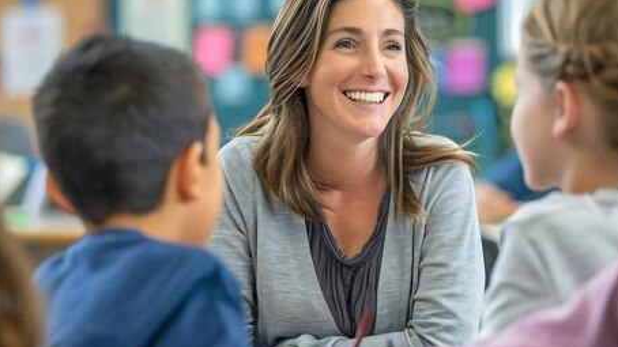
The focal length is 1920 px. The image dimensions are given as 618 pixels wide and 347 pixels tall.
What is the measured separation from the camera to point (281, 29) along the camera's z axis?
3525mm

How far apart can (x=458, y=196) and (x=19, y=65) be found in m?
6.84

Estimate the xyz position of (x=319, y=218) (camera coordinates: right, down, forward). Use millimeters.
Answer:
(18, 80, 3431)

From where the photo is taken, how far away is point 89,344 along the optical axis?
2.01m

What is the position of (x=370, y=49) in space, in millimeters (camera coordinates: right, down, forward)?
(112, -225, 3483)

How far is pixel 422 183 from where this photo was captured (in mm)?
3488

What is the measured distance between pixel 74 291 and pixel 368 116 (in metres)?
1.45

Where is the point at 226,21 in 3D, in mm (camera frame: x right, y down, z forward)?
(-382, -707, 8899)

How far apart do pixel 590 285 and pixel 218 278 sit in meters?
0.47

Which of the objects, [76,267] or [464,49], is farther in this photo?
[464,49]

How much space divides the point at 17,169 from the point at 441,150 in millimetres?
5118

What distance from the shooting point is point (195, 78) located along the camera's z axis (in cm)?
235

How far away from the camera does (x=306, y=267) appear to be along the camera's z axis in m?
3.37

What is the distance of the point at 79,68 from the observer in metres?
2.27

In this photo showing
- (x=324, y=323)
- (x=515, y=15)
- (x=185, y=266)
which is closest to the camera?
(x=185, y=266)

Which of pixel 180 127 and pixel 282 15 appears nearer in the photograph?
pixel 180 127

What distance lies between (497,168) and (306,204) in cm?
314

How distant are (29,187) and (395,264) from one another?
524 centimetres

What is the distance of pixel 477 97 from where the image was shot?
26.2 ft

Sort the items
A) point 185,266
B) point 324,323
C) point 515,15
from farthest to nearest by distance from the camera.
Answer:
point 515,15, point 324,323, point 185,266

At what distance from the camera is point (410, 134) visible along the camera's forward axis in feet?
12.1

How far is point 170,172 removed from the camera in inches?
91.4

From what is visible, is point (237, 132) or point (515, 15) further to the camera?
point (515, 15)
